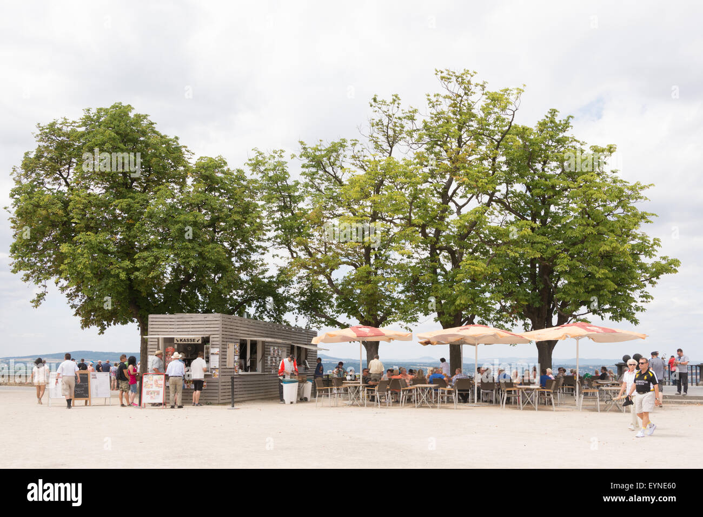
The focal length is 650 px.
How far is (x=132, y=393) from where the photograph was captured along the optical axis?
883 inches

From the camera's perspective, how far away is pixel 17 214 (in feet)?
95.4

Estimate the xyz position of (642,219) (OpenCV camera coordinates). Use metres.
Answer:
(13.60, -1.81, 30.28)

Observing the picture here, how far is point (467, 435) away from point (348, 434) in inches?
95.0

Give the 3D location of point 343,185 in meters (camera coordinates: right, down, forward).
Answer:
(-0.44, -3.88, 34.25)

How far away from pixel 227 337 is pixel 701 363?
26.2 meters

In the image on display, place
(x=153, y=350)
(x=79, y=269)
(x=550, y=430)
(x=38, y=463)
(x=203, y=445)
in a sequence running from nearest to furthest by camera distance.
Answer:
1. (x=38, y=463)
2. (x=203, y=445)
3. (x=550, y=430)
4. (x=153, y=350)
5. (x=79, y=269)

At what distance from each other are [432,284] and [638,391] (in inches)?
665

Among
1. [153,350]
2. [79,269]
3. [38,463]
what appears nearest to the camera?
[38,463]

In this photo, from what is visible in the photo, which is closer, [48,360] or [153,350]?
[153,350]

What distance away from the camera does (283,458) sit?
31.4 feet

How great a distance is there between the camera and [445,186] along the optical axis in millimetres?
31969

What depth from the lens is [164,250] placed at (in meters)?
27.3

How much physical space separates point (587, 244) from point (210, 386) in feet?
56.4

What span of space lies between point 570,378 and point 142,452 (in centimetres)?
1878

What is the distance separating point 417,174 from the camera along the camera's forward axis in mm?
30766

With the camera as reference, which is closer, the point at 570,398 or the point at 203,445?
the point at 203,445

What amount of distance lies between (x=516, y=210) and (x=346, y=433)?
20.9 metres

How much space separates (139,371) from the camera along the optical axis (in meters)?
28.0

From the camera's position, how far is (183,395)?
22.7 metres

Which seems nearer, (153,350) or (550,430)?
(550,430)

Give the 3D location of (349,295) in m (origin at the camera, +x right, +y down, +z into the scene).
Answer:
(-0.12, 1.78, 31.52)

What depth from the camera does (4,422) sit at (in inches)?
620
